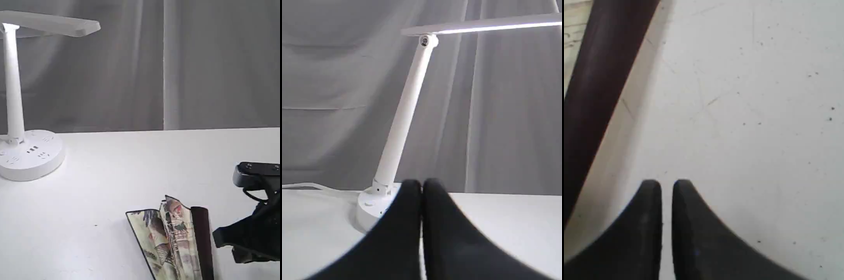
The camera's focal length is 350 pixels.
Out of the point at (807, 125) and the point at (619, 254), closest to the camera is the point at (619, 254).
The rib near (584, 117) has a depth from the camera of fifteen centimetres.
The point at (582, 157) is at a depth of fifteen centimetres.
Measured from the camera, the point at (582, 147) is fifteen centimetres away.
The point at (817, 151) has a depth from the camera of fourteen centimetres.
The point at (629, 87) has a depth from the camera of fifteen centimetres.
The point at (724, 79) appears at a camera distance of fourteen centimetres.
